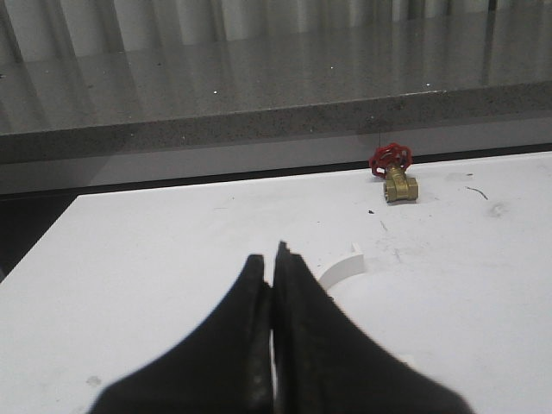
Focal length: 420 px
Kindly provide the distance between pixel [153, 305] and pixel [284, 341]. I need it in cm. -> 31 cm.
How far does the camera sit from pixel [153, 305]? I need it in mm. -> 374 mm.
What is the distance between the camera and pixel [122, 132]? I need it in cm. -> 55 cm.
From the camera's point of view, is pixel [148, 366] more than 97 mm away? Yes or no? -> No.
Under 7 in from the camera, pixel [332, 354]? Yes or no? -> Yes.
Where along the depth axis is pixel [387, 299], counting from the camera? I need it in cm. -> 35 cm.
